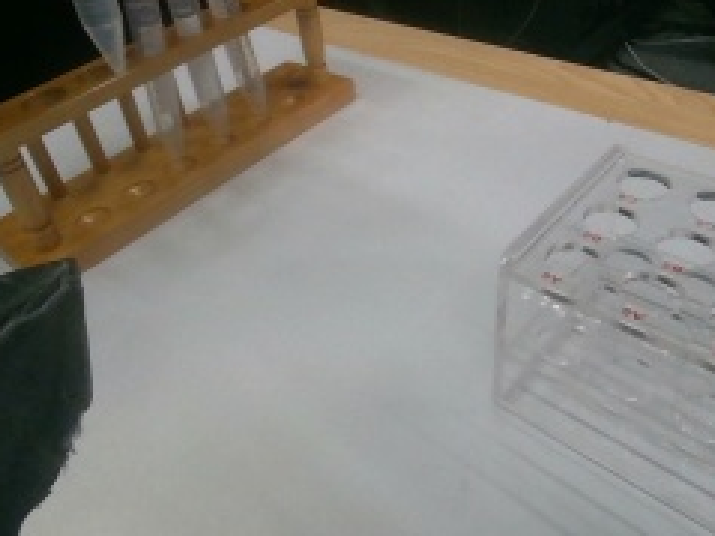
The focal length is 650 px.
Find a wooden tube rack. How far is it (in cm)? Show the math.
Position in the image: (79, 220)
Endpoints: (137, 51), (201, 192)
Apparent span = sqrt((201 - 137)^2 + (192 - 51)^2) = 155 px
Actual span ≈ 8.5 cm
Distance from the camera = focal length * actual span / apparent span = 650 * 8.5 / 155 = 35.6 cm
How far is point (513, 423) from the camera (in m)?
0.237
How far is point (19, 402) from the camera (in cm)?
6.9
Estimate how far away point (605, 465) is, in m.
0.219
